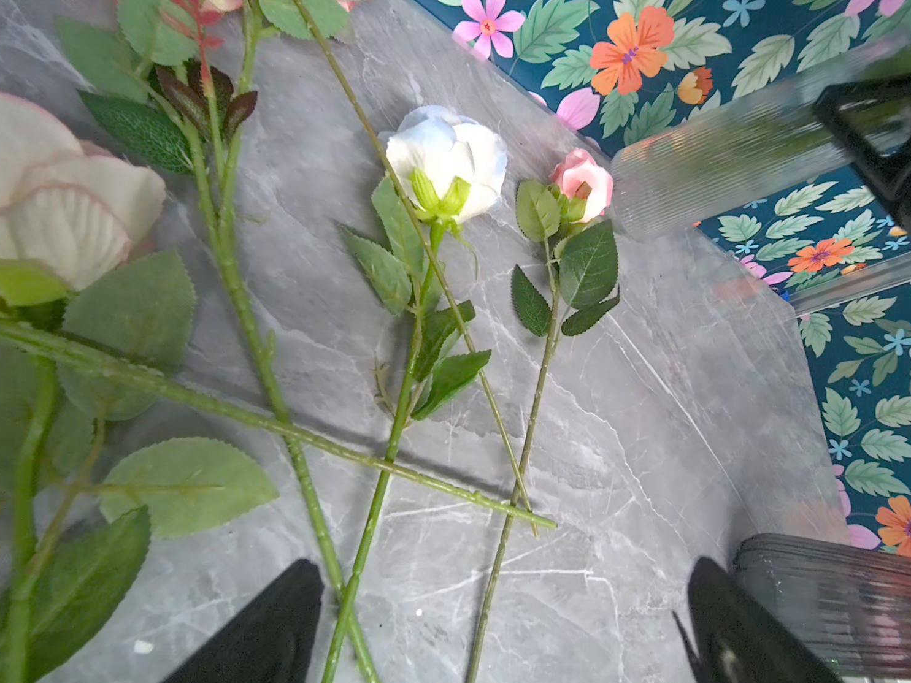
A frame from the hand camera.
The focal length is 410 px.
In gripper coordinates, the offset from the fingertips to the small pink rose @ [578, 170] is 5.4 cm right, 5.6 cm up and 29.6 cm forward.
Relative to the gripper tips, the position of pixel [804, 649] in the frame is lower.
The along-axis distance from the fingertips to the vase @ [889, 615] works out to 13.3 cm.
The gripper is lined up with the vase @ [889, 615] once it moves 29.4 cm right and 23.0 cm down.
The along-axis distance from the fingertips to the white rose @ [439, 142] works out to 19.1 cm.
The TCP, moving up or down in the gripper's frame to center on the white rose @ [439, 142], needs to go 7.9 cm up.
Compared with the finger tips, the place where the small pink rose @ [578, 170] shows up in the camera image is higher.
